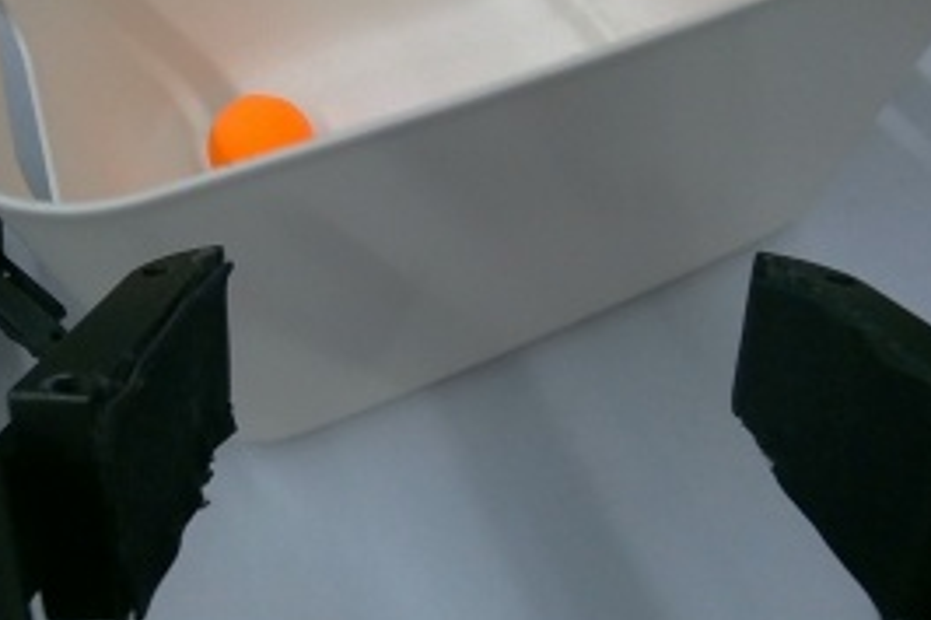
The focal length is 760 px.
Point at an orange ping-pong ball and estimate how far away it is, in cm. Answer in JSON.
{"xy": [264, 124], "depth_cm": 28.7}
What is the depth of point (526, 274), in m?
0.21
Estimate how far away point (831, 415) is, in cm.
8.2
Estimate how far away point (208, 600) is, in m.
0.23
